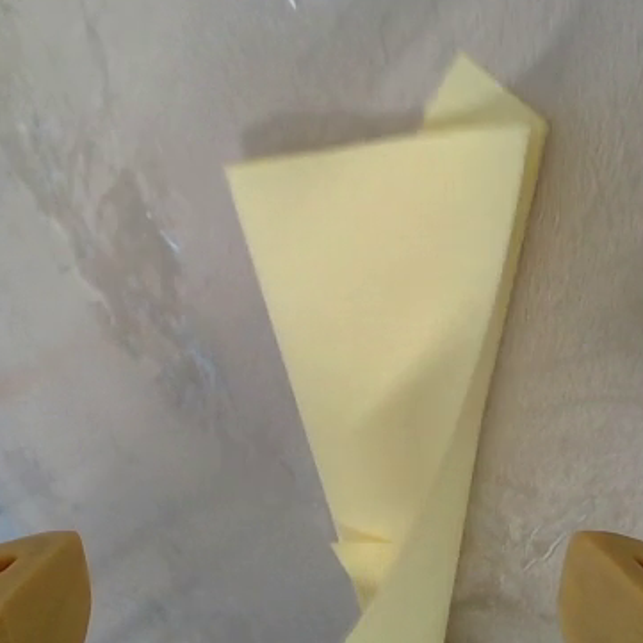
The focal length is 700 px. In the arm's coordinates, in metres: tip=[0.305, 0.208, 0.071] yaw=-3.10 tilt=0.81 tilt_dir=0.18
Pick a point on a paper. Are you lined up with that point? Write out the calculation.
Paper: at (385, 243)
Where the gripper would land if lowered straight down: (559, 376)
Gap right in the image ≈ -0.039 m
Gap up in the image ≈ 0.014 m
Image right, in the arm's axes = (cos(yaw), sin(yaw)) = (cos(-3.10), sin(-3.10)) = (-0.999, -0.042)
Image up, in the arm's axes = (-sin(yaw), cos(yaw)) = (0.042, -0.999)
Move = gap right × image right + gap up × image up = -0.039 × (-0.999, -0.042) + 0.014 × (0.042, -0.999) = (0.040, -0.012) m
Goal = tip + move = (0.305, 0.208) + (0.040, -0.012) = (0.345, 0.196) m
Distance to move = √(0.040² + (-0.012)²) = 0.042 m
Lined up (within 0.02 m)? 0.042 ≥ 0.02, so no
